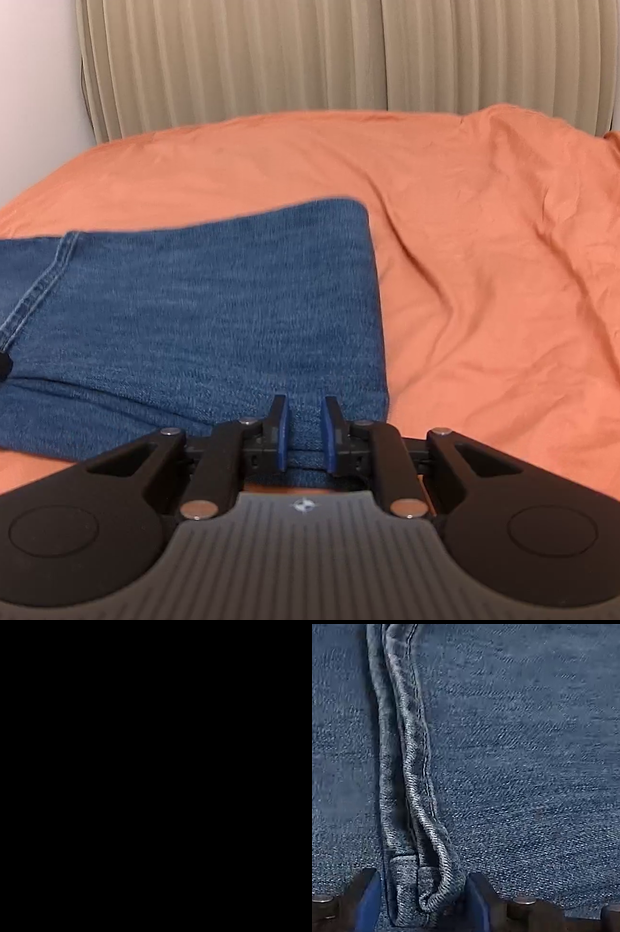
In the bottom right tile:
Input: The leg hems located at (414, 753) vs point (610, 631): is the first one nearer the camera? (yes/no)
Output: Yes.
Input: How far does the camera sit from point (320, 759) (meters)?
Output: 0.159
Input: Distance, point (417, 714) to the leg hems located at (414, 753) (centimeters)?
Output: 2.0
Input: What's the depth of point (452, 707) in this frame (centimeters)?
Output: 18.7
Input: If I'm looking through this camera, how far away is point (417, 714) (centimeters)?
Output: 17.6
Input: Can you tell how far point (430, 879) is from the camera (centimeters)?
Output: 14.4
